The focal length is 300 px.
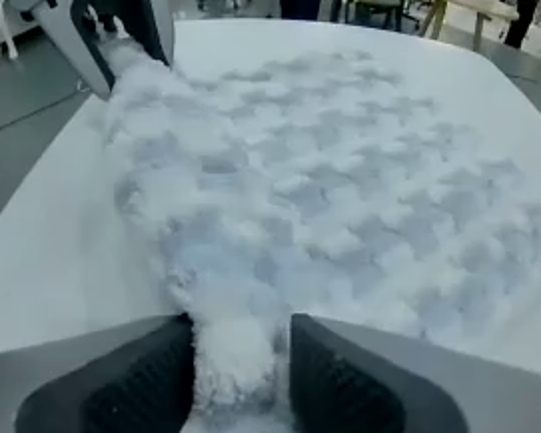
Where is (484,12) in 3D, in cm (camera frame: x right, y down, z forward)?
(92.8, -80.6, 96.0)

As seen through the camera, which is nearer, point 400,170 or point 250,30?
point 400,170

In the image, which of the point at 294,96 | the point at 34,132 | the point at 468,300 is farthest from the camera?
the point at 34,132

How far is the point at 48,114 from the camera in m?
1.564

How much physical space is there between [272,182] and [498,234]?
0.577ft

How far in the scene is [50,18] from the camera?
155 mm

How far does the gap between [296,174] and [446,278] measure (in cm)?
12.4

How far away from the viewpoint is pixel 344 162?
0.234 m

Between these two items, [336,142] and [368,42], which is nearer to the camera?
[336,142]

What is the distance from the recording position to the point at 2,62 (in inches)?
79.39

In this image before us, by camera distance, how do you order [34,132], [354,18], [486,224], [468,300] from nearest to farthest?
[468,300]
[486,224]
[34,132]
[354,18]

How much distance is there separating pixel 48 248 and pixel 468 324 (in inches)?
10.95

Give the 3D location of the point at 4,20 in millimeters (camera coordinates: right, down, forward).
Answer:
(-2593, -1834, 1893)

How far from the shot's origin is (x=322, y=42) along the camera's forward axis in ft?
1.249

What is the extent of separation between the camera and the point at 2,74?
1.878m

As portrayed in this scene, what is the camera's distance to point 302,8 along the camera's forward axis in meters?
2.028

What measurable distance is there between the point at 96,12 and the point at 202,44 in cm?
17.9

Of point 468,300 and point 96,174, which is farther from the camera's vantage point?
point 96,174

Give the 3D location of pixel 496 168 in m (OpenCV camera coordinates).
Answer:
(0.211, -0.037, 0.248)

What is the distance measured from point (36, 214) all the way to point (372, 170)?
26.6 cm

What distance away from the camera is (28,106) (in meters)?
1.616

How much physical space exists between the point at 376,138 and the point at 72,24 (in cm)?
26.6

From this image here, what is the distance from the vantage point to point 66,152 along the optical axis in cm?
23.8
